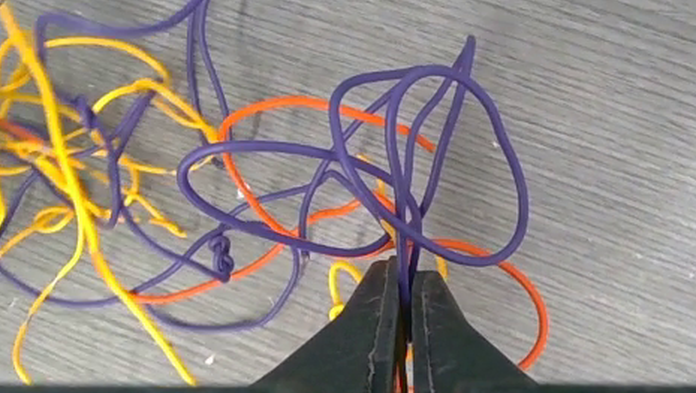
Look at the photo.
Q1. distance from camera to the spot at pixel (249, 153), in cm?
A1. Approximately 21.2 cm

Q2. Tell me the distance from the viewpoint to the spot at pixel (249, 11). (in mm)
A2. Approximately 204 mm

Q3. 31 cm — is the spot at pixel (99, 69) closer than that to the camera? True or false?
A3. True

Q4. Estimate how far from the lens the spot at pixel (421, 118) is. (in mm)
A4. Approximately 193 mm

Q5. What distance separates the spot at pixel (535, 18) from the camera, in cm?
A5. Approximately 18.1 cm

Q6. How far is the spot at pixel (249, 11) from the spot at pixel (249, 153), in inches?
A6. Approximately 1.7 in

